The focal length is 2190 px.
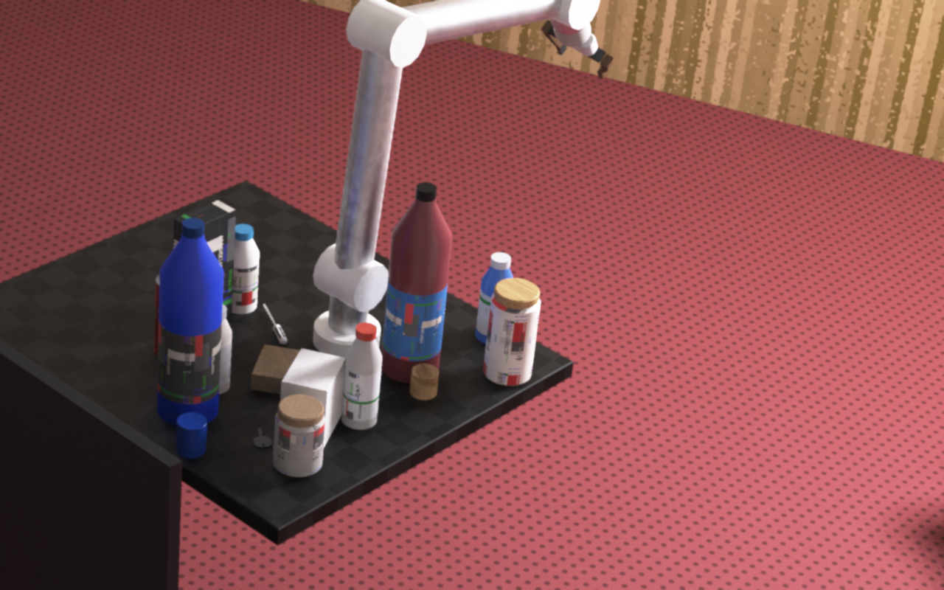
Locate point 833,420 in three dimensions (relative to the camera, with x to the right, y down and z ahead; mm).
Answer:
(776, 270, 4710)

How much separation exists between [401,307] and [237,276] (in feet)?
0.979

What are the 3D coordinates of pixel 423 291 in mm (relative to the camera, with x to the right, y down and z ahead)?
(-70, -5, 3188)

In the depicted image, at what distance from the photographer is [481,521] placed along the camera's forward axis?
429.4cm

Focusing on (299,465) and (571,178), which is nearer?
(299,465)

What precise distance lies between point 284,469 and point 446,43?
10.645ft

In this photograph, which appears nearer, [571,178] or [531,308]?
[531,308]

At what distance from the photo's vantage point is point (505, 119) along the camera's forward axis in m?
5.773

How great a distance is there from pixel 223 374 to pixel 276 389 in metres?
0.081

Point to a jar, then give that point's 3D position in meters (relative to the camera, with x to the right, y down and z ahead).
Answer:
(512, 332), at (0.059, 0.055, 3.231)

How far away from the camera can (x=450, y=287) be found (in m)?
5.030

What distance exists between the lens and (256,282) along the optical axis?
3.379 metres

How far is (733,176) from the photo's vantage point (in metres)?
5.621

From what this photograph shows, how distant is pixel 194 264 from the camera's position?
118.16 inches

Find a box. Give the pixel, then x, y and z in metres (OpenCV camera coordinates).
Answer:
(272, 368), at (-0.293, 0.108, 3.221)

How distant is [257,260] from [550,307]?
5.620 ft

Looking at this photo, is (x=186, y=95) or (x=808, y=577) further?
(x=186, y=95)

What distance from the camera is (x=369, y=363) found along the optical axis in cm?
310.2

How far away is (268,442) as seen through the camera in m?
3.106
